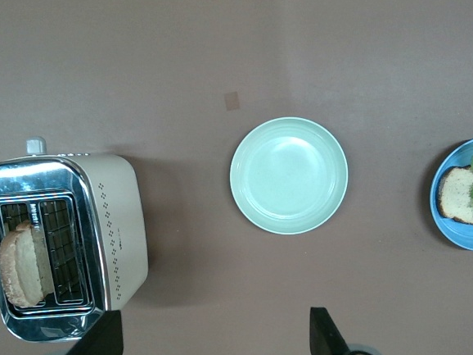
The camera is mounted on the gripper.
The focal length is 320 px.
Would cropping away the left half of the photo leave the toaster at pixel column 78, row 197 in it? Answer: No
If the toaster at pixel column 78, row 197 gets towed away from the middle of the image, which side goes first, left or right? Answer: Left
